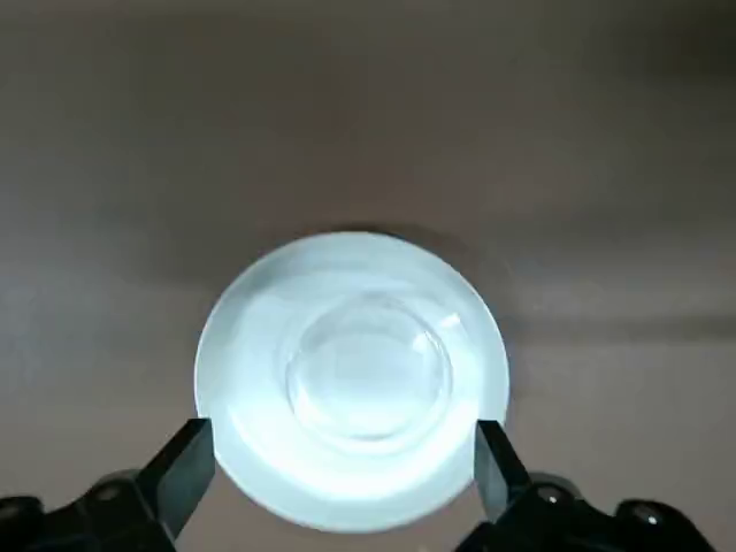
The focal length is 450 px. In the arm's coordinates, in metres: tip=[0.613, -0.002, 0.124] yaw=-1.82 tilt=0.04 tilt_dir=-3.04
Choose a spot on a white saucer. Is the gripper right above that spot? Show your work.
White saucer: at (351, 367)
Spot straight below the gripper: (357, 333)
Error right in the image ≈ -0.004 m
Error up in the image ≈ -0.022 m
Image right, in the arm's axes = (cos(yaw), sin(yaw)) = (cos(-1.82), sin(-1.82)) = (-0.247, -0.969)
Image up, in the arm's axes = (-sin(yaw), cos(yaw)) = (0.969, -0.247)
Move = error right · image right + error up · image up = -0.004 · (-0.247, -0.969) + (-0.022) · (0.969, -0.247) = (-0.020, 0.009) m
Goal = tip + move = (0.613, -0.002) + (-0.020, 0.009) = (0.593, 0.007) m
Length of the move = √((-0.020)² + 0.009²) = 0.022 m
Lined up (within 0.02 m)? 0.022 ≥ 0.02, so no
